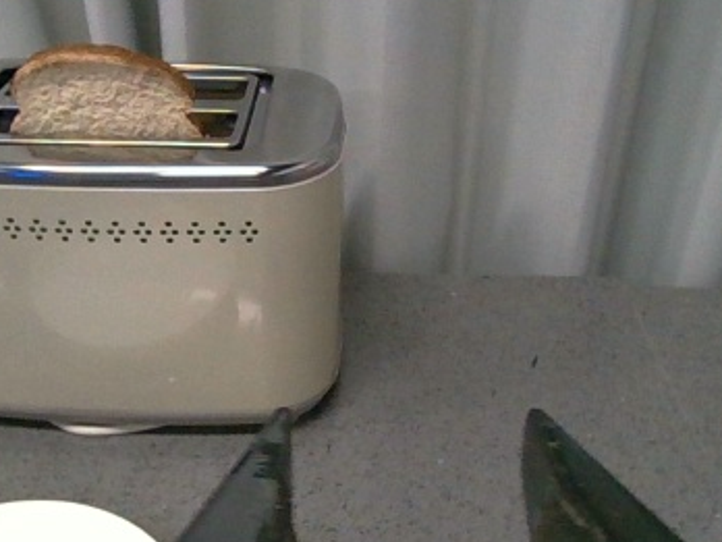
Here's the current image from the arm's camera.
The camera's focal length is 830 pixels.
(1) To shove the toaster toward the middle of the image, which side of it do you press on, right or left?
Solution: Left
(2) After spinning the image half a turn, is the toaster on the right-hand side?
Solution: Yes
